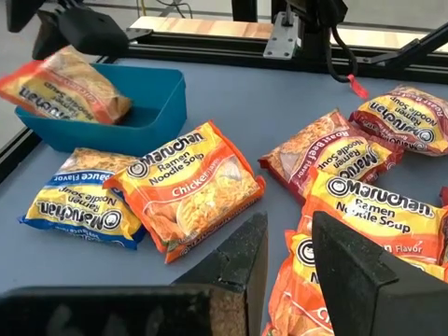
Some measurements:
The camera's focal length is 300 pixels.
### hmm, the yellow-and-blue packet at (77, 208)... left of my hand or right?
Hmm, left.

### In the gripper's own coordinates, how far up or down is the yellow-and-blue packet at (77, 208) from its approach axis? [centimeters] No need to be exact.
It's 9cm down.

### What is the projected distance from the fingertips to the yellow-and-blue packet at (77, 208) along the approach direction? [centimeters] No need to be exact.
Close to 18cm.

